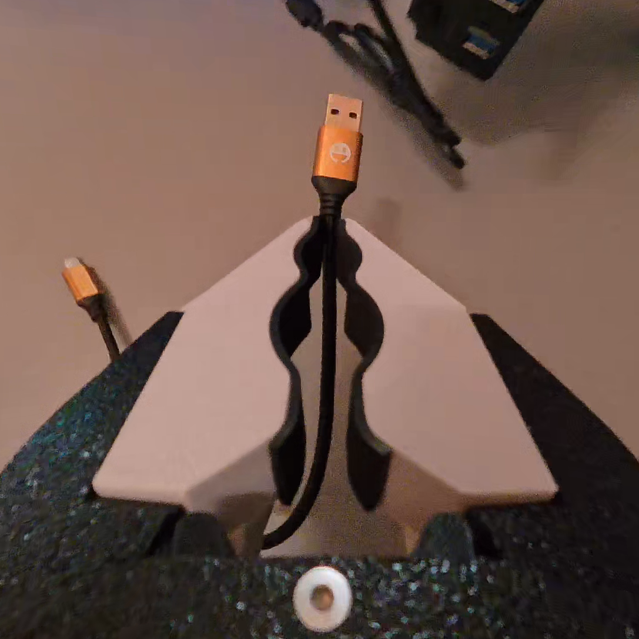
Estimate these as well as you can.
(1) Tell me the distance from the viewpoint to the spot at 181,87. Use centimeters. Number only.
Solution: 26.1
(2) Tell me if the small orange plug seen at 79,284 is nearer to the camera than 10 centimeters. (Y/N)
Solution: N
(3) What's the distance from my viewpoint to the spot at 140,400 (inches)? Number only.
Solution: 3.1
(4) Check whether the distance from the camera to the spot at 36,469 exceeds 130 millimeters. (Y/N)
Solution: N
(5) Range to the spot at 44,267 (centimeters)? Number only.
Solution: 23.5
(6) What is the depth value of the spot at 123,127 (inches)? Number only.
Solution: 10.0
